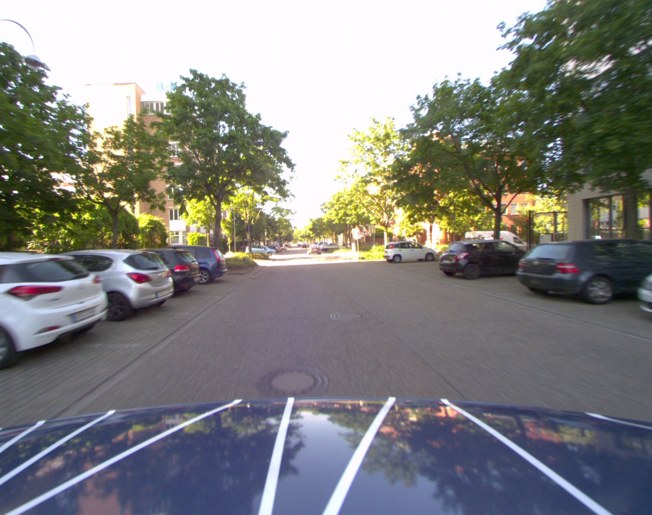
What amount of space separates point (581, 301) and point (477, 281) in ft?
14.9

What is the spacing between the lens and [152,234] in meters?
37.9

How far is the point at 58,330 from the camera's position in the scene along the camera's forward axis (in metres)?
3.71

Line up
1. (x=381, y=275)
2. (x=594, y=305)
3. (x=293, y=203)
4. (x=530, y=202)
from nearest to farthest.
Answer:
(x=594, y=305)
(x=381, y=275)
(x=293, y=203)
(x=530, y=202)

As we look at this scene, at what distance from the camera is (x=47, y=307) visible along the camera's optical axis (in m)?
3.61

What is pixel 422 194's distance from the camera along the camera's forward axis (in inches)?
741

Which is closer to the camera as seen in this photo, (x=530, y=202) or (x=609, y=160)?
(x=609, y=160)

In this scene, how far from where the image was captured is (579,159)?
8.99 m

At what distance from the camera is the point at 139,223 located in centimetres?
2988

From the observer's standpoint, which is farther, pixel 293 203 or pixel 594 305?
pixel 293 203

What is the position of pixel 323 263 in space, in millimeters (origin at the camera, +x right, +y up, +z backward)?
(-473, -478, -25237)

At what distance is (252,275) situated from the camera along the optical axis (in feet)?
54.5

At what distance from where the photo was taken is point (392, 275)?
15.8 meters

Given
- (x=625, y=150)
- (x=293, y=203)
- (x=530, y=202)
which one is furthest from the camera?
(x=530, y=202)

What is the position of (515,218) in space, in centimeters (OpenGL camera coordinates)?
(3093, 656, -5386)

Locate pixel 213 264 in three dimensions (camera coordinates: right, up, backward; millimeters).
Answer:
(-4637, -265, -11574)

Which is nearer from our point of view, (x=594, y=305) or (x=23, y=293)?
(x=23, y=293)

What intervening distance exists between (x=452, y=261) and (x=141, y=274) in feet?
35.4

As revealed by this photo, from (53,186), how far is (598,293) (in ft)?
62.6

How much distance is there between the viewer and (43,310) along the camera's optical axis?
3.56 metres

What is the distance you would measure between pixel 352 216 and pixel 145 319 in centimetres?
4167

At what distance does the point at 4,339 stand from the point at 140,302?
8.46 ft

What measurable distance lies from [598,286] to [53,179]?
21.9 m
